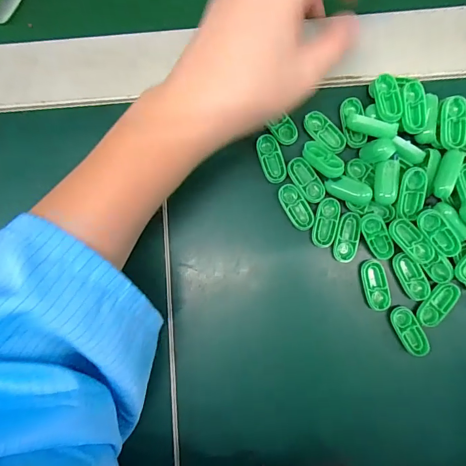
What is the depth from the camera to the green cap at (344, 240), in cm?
25.9
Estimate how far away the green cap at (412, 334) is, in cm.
25.5
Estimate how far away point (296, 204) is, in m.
0.261
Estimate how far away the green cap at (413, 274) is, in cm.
25.3
